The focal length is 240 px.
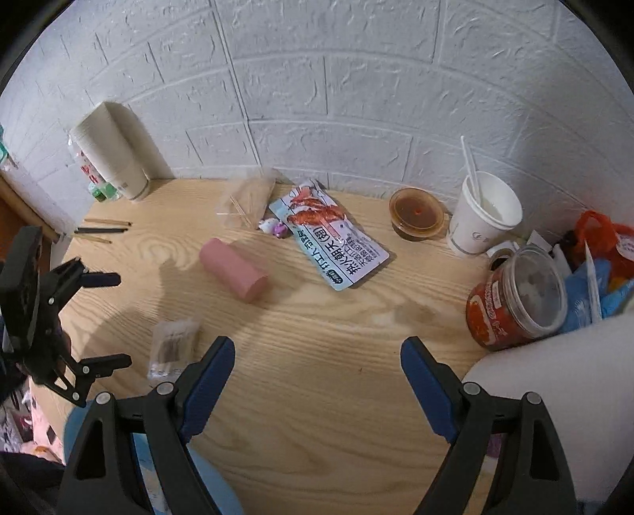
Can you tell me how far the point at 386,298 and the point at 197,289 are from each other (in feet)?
0.725

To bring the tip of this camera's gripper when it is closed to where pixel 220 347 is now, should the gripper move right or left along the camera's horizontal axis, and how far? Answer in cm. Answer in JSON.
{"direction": "left", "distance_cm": 4.1}

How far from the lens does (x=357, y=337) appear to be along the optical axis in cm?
23.8

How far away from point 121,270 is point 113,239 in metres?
0.090

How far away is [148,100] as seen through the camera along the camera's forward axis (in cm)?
21.7

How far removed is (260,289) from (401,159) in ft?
0.706

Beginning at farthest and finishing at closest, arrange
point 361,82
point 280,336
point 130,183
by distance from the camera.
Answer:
point 130,183
point 280,336
point 361,82

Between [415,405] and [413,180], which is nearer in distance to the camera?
[415,405]

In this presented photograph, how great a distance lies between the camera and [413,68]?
15.0 cm

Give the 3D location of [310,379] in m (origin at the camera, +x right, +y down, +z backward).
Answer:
(-0.006, 0.110, -0.222)

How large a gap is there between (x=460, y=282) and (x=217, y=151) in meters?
0.363

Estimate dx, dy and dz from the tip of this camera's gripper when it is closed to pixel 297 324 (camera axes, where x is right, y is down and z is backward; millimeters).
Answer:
(-21, 23, -118)

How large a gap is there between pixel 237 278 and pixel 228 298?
0.037 metres

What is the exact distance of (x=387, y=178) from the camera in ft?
0.916

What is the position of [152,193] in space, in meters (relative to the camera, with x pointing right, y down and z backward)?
(-0.304, -0.136, -0.364)

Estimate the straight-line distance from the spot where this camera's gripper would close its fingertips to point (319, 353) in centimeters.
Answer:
11.6

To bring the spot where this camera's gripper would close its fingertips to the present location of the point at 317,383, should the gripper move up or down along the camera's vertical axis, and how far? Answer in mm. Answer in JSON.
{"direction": "down", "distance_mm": 78}

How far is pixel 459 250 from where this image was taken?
0.861ft

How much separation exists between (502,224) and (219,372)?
0.831 ft

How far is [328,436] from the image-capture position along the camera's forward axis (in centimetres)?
19.5

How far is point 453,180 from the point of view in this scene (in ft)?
0.804

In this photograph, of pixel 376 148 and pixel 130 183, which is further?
pixel 130 183

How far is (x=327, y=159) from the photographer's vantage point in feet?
0.919

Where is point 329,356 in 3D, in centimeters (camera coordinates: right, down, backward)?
(1.3, 8.9, -23.1)

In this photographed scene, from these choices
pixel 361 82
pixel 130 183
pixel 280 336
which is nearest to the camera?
pixel 361 82

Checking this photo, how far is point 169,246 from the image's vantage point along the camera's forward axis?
30.7cm
